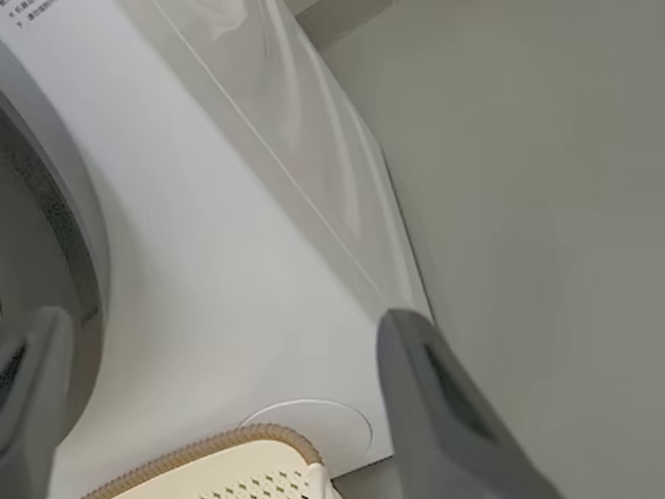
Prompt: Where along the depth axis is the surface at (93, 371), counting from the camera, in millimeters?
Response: approximately 474 mm

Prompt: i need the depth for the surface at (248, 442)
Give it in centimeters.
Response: approximately 58.6 cm

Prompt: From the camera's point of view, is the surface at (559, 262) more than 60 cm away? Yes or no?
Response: yes

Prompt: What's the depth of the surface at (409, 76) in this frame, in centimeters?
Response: approximately 109.5 cm

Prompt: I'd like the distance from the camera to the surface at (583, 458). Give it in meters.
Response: approximately 0.608 m

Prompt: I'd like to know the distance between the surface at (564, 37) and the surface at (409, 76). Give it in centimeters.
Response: approximately 20.8 cm

